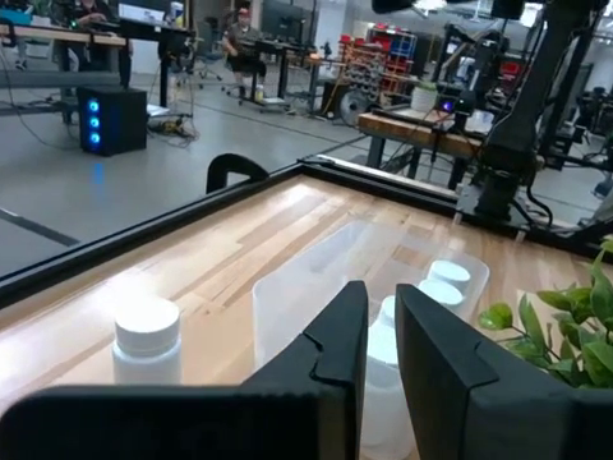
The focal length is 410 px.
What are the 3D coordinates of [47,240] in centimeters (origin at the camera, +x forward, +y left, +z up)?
(218.3, 128.1, -5.5)

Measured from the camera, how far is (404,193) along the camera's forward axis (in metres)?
0.758

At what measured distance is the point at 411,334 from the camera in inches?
3.40

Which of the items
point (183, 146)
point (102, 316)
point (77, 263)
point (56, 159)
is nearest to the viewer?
point (102, 316)

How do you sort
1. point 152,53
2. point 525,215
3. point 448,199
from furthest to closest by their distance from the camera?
1. point 152,53
2. point 448,199
3. point 525,215

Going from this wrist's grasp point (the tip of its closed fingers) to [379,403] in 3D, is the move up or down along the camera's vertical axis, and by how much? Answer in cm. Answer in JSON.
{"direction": "down", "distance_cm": 8.5}

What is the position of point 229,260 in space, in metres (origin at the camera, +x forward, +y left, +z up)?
(0.475, 0.085, -0.034)

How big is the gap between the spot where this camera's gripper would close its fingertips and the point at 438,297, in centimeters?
22.6

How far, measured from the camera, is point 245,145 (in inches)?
165.80

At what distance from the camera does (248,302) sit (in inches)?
16.04

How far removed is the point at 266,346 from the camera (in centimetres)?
30.0

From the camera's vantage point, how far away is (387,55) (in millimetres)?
4145

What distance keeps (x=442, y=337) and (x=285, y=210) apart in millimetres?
565

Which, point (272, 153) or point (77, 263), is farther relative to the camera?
point (272, 153)

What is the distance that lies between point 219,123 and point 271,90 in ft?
2.623

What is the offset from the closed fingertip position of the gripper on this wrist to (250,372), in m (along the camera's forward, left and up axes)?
(0.215, 0.063, -0.090)

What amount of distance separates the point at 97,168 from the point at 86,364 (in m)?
3.212

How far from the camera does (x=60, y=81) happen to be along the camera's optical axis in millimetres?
3319

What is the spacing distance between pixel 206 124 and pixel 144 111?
1.163 meters

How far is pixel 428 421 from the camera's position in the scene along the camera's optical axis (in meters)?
0.077

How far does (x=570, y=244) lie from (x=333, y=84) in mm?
4308

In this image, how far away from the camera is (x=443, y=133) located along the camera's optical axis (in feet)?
5.548

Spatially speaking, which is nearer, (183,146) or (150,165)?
(150,165)

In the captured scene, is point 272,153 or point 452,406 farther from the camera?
point 272,153

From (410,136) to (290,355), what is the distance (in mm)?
1766

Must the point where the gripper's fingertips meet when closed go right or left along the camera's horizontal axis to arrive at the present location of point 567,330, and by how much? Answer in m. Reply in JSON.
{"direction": "right", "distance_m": 0.145}

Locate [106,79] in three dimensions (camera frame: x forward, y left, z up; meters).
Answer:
(3.593, 1.643, 1.243)
